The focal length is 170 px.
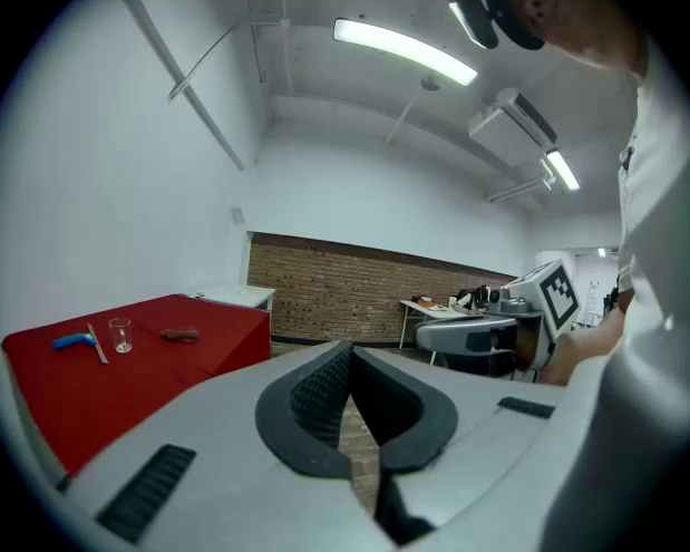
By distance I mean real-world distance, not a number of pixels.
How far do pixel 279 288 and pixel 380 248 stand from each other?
144.4 cm

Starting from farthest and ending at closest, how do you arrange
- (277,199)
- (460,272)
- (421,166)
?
(460,272) > (421,166) > (277,199)

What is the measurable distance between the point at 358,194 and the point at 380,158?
2.258 ft

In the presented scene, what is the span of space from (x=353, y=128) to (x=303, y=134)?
0.725 m

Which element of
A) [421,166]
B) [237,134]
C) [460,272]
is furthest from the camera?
[460,272]

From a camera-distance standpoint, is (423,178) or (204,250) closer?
(204,250)

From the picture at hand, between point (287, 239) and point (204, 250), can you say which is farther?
point (287, 239)

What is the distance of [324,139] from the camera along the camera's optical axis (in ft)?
6.341

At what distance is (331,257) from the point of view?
221.2 centimetres

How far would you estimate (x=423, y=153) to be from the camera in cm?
216.0

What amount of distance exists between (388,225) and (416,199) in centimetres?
63.3

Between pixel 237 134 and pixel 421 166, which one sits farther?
pixel 421 166

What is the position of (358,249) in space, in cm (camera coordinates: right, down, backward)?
(18.2, -36.6, -225.5)

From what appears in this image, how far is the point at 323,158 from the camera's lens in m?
1.956

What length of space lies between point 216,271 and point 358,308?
1.820 m

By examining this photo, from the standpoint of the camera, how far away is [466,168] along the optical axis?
7.506ft

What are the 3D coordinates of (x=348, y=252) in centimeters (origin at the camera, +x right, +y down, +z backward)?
(4.5, -31.7, -223.8)

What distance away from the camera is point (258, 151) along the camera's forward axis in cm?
179.3

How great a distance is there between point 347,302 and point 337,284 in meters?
0.288

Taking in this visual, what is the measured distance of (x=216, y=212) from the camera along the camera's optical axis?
1398 mm

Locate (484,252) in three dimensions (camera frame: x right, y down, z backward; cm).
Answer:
(248.3, -40.9, -245.1)

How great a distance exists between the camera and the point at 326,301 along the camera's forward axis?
225.0 cm

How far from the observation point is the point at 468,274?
258.7cm
